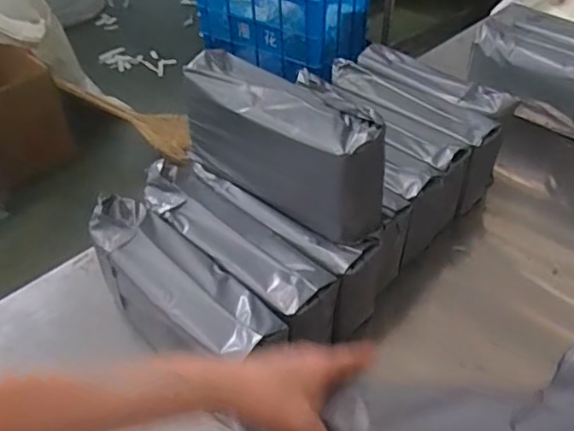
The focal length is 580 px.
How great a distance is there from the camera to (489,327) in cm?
88.8

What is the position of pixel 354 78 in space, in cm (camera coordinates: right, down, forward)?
(12.2, -24.8, 104.0)

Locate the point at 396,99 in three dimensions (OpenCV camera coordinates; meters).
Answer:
(0.193, -0.204, 1.007)

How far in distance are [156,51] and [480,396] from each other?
2.35 meters

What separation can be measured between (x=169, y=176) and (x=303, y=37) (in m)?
1.62

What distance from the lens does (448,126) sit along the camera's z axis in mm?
958

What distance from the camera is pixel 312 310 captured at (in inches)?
28.68

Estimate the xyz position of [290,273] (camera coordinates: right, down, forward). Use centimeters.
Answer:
(0.5, 7.4, 74.1)

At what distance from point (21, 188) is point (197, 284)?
1581 mm

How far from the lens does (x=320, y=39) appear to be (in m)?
2.28

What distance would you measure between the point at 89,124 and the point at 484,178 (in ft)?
4.93

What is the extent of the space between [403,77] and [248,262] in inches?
19.73

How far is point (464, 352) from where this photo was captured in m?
0.87

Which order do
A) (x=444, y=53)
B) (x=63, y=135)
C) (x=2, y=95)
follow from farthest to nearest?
(x=63, y=135) > (x=2, y=95) > (x=444, y=53)

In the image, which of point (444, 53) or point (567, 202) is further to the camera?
point (444, 53)

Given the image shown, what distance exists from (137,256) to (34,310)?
25.3 cm

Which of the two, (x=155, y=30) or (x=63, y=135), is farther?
(x=155, y=30)

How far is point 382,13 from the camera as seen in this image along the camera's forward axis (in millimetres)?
2431

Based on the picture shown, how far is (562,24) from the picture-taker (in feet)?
3.82

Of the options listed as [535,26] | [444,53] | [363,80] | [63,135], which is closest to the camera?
[363,80]

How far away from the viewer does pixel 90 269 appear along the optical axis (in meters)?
0.95

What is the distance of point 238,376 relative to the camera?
16.37 inches

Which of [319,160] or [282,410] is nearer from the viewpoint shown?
[282,410]
